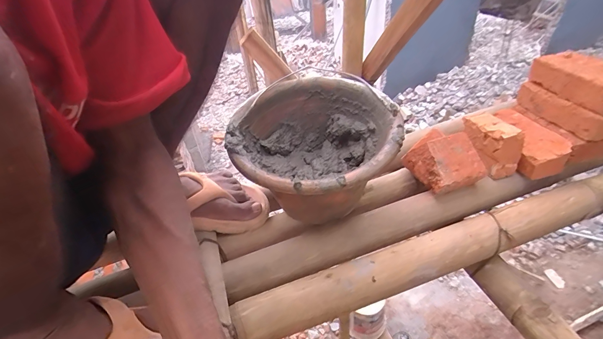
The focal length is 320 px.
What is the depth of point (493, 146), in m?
0.532
